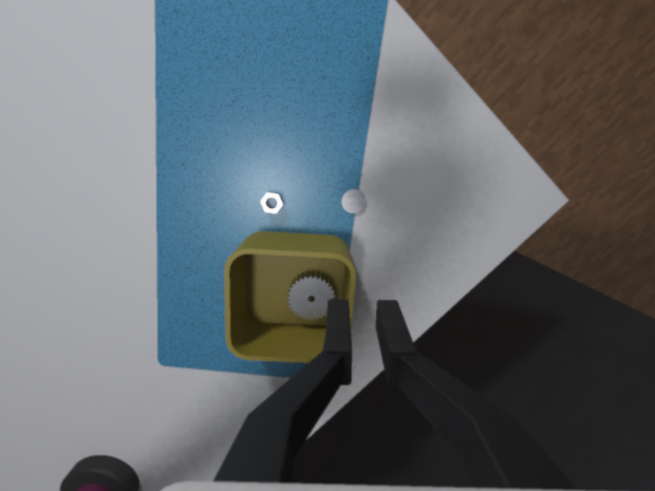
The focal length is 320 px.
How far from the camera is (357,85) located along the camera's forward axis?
30.6 centimetres

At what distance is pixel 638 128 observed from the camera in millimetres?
1128

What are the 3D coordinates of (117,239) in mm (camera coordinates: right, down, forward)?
(-225, -7, 343)

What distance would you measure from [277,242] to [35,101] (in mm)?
267

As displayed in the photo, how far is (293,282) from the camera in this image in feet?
1.121

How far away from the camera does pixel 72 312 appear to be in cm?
36.5

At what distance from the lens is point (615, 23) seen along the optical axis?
1.037 metres

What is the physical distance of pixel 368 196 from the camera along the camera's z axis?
336 mm

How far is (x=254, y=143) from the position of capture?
31.8cm

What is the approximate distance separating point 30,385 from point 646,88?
1.783 metres

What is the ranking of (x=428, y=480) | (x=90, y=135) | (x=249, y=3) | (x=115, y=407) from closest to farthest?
1. (x=249, y=3)
2. (x=90, y=135)
3. (x=115, y=407)
4. (x=428, y=480)

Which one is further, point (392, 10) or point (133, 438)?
point (133, 438)

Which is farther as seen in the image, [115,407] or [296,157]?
[115,407]

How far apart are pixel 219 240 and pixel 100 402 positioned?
265mm

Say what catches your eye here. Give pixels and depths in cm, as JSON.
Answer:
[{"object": "nut", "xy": [265, 202], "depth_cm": 32.7}, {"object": "coin", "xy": [353, 201], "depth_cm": 33.4}, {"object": "bin", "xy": [267, 288], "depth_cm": 35.8}, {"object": "gear", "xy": [311, 287], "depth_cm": 33.8}]

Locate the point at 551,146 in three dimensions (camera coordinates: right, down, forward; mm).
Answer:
(814, -361, 1140)

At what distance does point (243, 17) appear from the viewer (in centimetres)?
28.9

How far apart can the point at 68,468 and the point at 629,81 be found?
1.763 m
